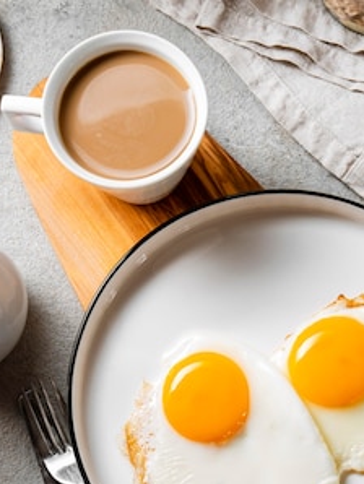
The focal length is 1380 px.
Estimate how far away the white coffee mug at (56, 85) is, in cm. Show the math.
Edge pixels: (55, 64), (189, 166)
Physical span ~ 8.5 cm
Span in the image = sqrt((189 - 55)**2 + (166 - 64)**2) = 168 px
Distance = focal length * physical span / span in the image = 1380 * 8.5 / 168 = 69.8 cm
